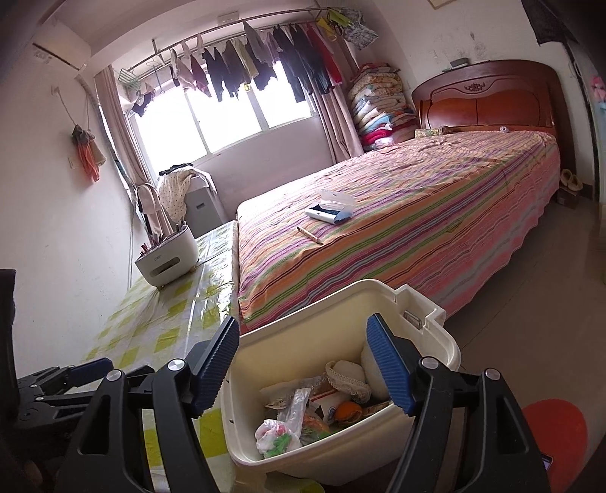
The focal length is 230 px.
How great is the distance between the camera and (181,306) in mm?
451

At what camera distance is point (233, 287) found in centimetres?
46.2

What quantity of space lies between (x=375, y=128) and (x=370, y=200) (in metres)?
2.284

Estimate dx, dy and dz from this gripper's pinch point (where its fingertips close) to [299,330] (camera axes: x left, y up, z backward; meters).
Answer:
(0.005, -0.053, -0.151)

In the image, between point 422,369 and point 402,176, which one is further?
point 402,176

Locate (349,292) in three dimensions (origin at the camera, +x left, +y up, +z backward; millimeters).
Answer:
(-58, -44, -289)

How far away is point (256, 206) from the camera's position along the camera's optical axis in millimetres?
1212

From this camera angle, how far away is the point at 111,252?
1.032 m

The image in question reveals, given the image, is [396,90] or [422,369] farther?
[396,90]

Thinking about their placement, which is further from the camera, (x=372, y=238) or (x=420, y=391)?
(x=372, y=238)

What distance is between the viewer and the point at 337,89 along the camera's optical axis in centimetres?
235.1

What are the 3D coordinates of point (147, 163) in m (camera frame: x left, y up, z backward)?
(1.843, 1.123, -2.136)

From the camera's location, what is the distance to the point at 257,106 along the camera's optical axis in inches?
98.04

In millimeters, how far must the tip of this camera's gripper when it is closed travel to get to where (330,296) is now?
159

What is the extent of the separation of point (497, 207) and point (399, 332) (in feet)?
2.064

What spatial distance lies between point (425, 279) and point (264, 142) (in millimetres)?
2728

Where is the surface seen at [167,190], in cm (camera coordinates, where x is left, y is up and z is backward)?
(133.0, 66.3, -193.7)

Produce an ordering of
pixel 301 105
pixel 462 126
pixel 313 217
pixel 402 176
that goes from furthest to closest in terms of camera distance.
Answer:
pixel 301 105 > pixel 462 126 > pixel 402 176 > pixel 313 217

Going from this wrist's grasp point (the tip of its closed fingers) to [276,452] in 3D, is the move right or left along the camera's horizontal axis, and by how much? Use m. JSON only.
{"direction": "left", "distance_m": 0.023}

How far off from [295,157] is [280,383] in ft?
9.538

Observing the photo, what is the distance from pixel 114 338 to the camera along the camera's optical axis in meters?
0.441

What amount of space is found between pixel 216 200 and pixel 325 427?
7.952ft

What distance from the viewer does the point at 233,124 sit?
2.497 meters

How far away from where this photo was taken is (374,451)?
14.1cm

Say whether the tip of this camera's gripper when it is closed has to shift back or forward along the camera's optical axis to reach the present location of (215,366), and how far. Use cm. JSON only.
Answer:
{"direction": "back", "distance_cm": 4.3}

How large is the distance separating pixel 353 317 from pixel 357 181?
0.670 m

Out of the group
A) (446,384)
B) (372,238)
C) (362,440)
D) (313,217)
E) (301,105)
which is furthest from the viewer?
(301,105)
